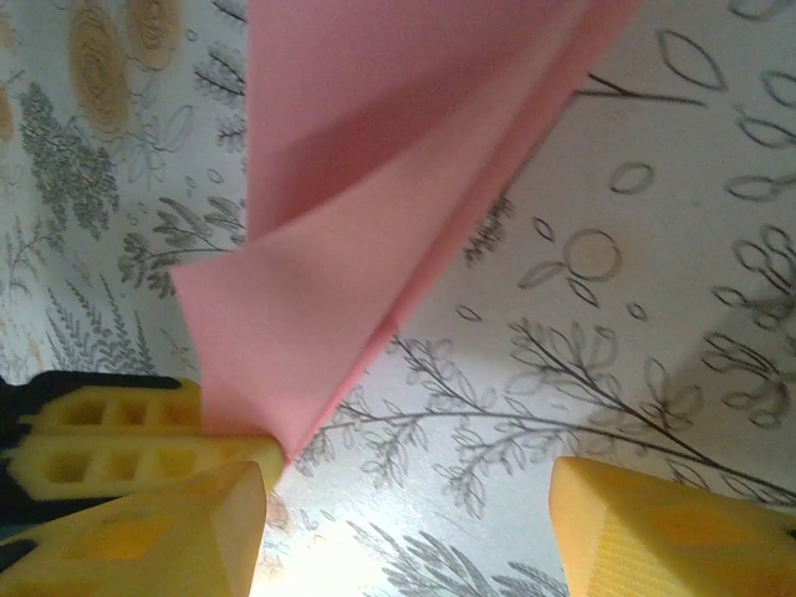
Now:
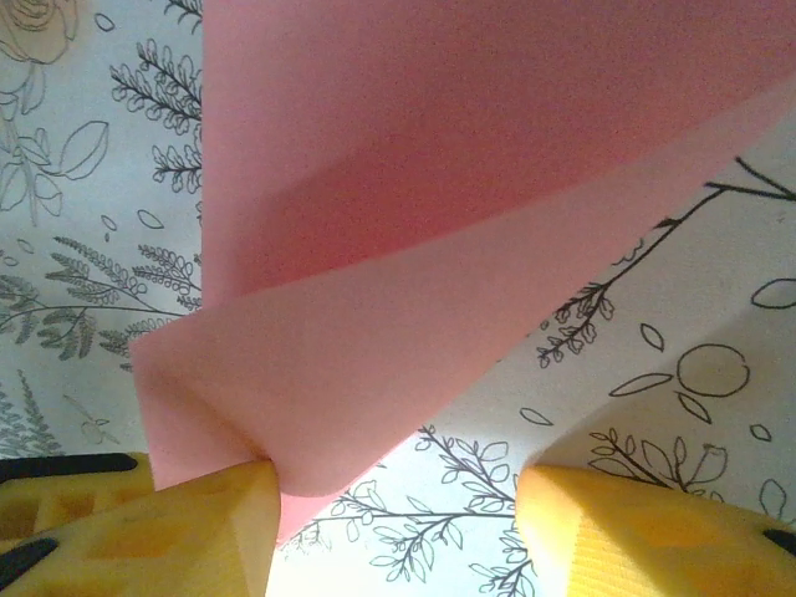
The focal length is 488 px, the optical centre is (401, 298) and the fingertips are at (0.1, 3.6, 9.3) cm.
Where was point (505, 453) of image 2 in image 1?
[450, 350]
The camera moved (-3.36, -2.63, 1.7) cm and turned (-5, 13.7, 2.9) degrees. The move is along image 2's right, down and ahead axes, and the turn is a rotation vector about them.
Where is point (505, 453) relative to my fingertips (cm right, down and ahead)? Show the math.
Match in image 1: (450, 350)
Lens distortion: small
Without the rotation = (450, 350) rotated by (5, -13.7, -2.9) degrees = (334, 308)
Shift in x = 334 - 505 = -171 px
Pixels from centre = 334 - 401 = -67 px
Depth = (focal length * move right - pixels from centre * move ahead) / shift = (488 * (-3.36) - (-67) * 1.7) / (-171) = (-1639.68 - (-113.9)) / (-171) = -1525.78 / (-171) = 8.9 cm
Right of the camera = (x - centre x) * depth / focal length = (505 - 401) * 8.9 / 488 = 1.9 cm
Down from the camera = (y - centre y) * depth / focal length = (453 - 298) * 8.9 / 488 = 2.8 cm
Offset = (right, down, depth) - fingertips = (1.9, 2.8, 8.9) - (0.1, 3.6, 9.3) = (1.8, -0.8, -0.4) cm
Would the fingertips close on that exact spot? yes
